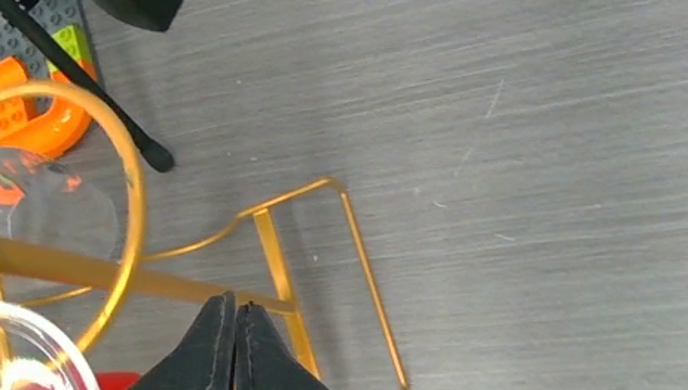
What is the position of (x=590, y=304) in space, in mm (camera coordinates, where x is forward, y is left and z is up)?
(437, -156, -71)

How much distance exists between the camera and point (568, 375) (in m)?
0.43

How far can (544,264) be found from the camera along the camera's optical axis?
1.465ft

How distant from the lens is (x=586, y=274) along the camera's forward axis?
1.445 feet

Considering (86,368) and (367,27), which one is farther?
(367,27)

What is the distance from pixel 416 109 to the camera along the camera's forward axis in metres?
0.48

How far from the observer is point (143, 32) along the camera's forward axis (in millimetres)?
537

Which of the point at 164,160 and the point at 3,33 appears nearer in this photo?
the point at 164,160

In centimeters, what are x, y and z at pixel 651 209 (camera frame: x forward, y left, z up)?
(44.0, -19.2, -1.0)

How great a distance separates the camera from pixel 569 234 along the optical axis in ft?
1.47

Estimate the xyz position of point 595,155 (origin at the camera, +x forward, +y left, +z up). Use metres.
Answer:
(0.452, -0.162, 0.025)

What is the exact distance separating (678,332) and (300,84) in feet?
1.00

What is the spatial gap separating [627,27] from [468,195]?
0.487 ft

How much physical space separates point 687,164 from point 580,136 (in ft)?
0.21

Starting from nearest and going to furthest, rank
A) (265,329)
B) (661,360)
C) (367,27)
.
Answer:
(265,329) < (661,360) < (367,27)

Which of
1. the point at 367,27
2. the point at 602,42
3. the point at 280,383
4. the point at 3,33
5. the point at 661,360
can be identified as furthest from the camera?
the point at 3,33

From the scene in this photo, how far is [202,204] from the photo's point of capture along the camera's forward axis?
1.644ft

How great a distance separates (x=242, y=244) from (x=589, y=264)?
240 mm

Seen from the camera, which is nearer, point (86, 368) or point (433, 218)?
point (86, 368)

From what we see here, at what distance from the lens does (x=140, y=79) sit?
53.0cm

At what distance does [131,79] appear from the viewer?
532mm

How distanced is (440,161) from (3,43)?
0.40 metres

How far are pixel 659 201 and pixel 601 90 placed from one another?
8.1 centimetres
